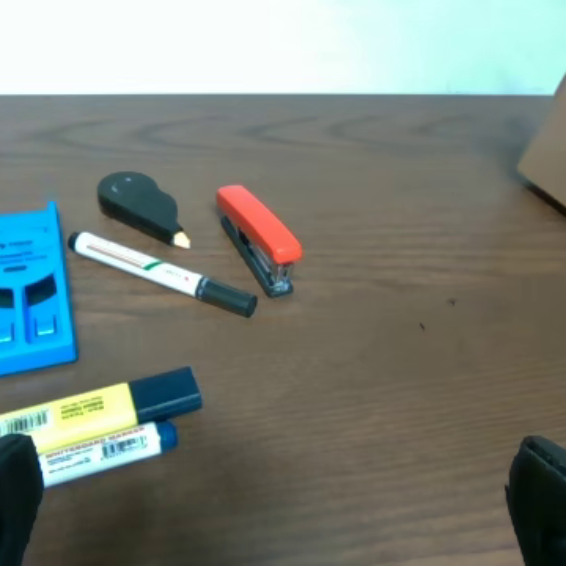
Question: Do you need to move left to be aligned with the blue case at (21,330)? Yes or no?
Answer: yes

Question: Do you need to move left to be aligned with the yellow highlighter at (66,422)? Yes or no?
Answer: yes

Question: What's the depth to the blue case at (21,330)? Use cm. Answer in a sentence.
Answer: The z-distance from the camera to the blue case at (21,330) is 27.6 centimetres.

Question: Give the depth of the yellow highlighter at (66,422) relative to the camera. Use cm. Answer in a sentence.
Answer: By my estimate, the yellow highlighter at (66,422) is 24.1 centimetres from the camera.

